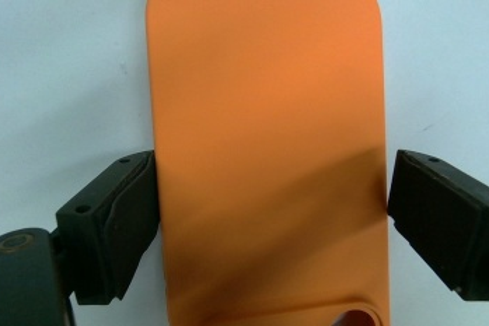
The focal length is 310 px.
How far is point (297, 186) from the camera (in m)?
0.089
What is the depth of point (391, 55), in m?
0.113
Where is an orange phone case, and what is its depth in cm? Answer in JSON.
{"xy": [268, 168], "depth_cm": 8.7}
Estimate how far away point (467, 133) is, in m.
0.121
